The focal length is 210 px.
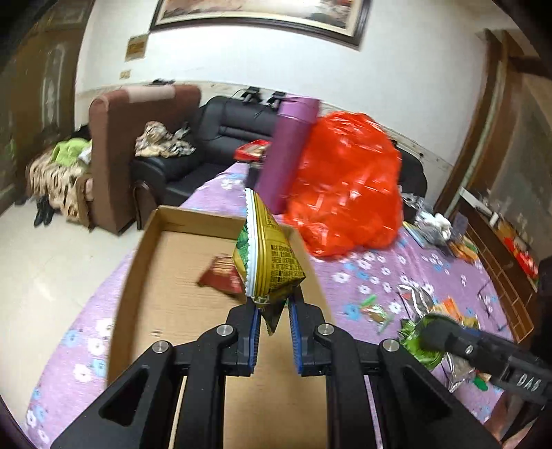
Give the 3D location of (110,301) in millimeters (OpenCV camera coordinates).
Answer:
(-182, 75, 172)

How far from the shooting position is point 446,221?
1.591 feet

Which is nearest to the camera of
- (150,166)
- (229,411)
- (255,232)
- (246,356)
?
(246,356)

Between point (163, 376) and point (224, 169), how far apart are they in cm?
142.9

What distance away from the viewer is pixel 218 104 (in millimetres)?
1324

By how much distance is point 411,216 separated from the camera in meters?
0.524

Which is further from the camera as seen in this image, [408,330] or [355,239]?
[355,239]

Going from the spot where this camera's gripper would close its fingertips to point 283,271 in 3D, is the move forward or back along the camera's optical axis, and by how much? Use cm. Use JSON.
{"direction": "back", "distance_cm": 3.9}

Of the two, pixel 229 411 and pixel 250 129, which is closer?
pixel 229 411

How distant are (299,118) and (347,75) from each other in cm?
145.9

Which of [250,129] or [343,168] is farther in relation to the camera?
[250,129]

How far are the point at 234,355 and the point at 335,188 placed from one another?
317 millimetres

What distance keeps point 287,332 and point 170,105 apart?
1517 millimetres

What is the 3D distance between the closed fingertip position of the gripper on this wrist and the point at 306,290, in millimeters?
135

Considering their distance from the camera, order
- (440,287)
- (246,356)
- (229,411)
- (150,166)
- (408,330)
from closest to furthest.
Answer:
(246,356)
(229,411)
(408,330)
(440,287)
(150,166)

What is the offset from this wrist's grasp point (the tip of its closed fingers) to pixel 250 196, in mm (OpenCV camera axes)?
(-12, -53, -27)

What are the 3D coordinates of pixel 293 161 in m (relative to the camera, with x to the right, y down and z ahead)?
(0.030, -0.123, 0.350)

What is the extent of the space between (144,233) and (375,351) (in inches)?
9.76

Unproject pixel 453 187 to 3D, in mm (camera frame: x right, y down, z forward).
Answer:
(1490, -378, 1274)

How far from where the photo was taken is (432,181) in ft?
4.954

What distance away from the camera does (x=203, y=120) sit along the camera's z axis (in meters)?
1.342

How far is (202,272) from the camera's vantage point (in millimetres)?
242

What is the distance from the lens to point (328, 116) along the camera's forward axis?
1.035ft

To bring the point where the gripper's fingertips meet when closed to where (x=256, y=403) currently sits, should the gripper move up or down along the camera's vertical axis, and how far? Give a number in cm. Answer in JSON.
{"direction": "down", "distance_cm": 11.8}

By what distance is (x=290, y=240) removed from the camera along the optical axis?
31.9cm

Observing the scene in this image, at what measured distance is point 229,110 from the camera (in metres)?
1.323

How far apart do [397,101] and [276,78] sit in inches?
38.73
